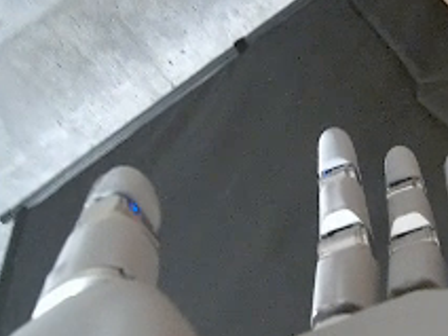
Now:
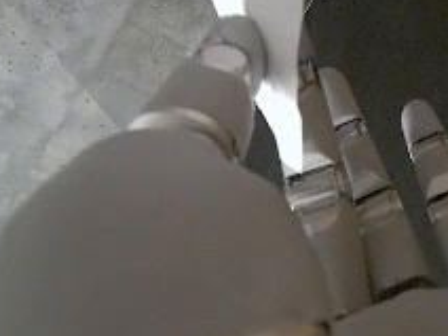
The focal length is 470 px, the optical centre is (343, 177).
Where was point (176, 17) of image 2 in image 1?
[90, 34]
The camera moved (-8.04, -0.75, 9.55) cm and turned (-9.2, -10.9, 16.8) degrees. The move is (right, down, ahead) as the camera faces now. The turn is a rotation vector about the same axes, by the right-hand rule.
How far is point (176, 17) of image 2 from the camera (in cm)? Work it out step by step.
Match in image 1: (90, 34)
Lens distortion: small, but non-square pixels can throw off triangulation
Depth ≈ 83.0 cm
